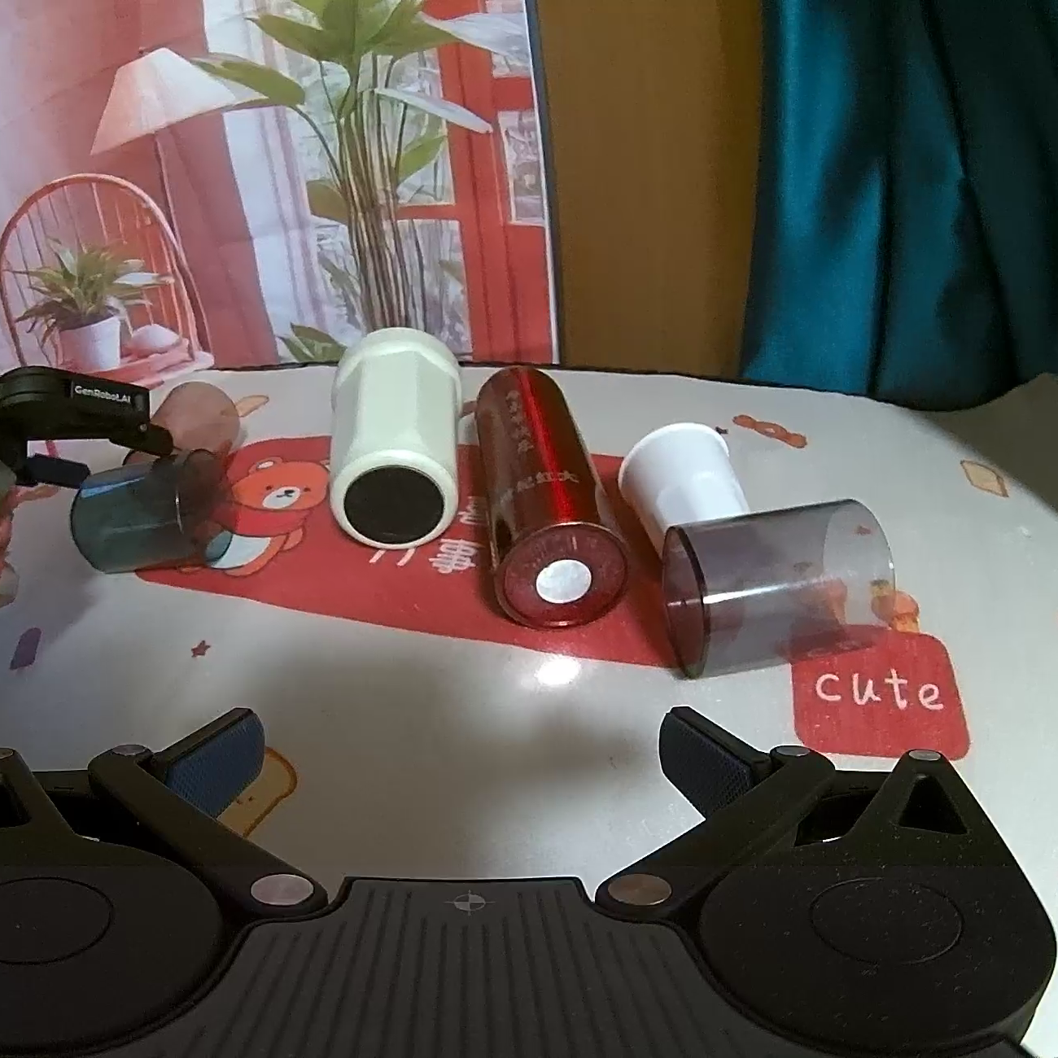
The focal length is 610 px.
From where the camera stands, is the smoky purple-grey translucent cup at (775,587) or the blue-grey translucent cup at (140,521) closer? Use a full sentence. -> For the smoky purple-grey translucent cup at (775,587) versus the blue-grey translucent cup at (140,521), closer to the camera is the smoky purple-grey translucent cup.
The red metallic cylinder bottle at (539,487) — how wide is it in reality? Use a full sentence. -> The width across the red metallic cylinder bottle at (539,487) works out to 5.8 centimeters.
How far does the small white plastic cup at (686,472) lie from the point of view of this shot? Use a full sentence. -> The small white plastic cup at (686,472) has a depth from the camera of 28.2 centimeters.
ok so the brown translucent cup at (202,415) and the cream faceted plastic tumbler at (393,439), which one is further away from the camera in this shot
Use a full sentence. -> Of the brown translucent cup at (202,415) and the cream faceted plastic tumbler at (393,439), the one farther from the camera is the brown translucent cup.
